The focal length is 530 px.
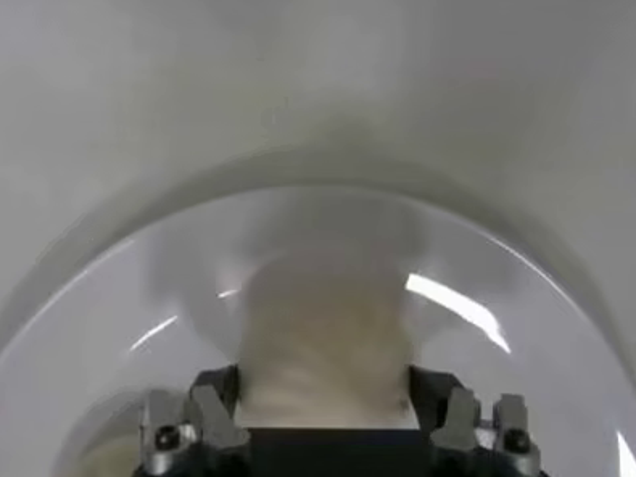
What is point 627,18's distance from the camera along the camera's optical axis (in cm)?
27.3

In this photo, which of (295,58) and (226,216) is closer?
(226,216)

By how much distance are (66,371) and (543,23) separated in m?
0.277

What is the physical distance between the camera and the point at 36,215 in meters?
0.232

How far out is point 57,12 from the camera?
0.774 feet

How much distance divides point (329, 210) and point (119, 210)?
95mm

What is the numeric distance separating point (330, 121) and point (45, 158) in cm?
13.1

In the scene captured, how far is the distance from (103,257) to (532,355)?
7.75 inches

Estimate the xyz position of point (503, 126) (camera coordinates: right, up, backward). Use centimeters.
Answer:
(9.1, 5.5, -26.3)

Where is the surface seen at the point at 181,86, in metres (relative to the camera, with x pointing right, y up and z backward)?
(-0.063, 0.070, -0.243)

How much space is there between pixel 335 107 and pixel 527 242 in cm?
11.5

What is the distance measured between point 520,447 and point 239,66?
7.64 inches

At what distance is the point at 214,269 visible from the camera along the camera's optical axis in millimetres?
228

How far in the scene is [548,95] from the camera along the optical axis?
0.267 m

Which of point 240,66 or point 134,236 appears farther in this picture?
point 240,66

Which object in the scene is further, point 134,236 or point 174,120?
point 174,120

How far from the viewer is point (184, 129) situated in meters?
0.242

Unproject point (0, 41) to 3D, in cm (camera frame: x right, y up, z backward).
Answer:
(-14.3, 8.9, -23.2)

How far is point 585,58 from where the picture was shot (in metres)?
0.270

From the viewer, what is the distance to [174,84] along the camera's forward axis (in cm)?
24.2

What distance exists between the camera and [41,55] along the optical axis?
0.770ft
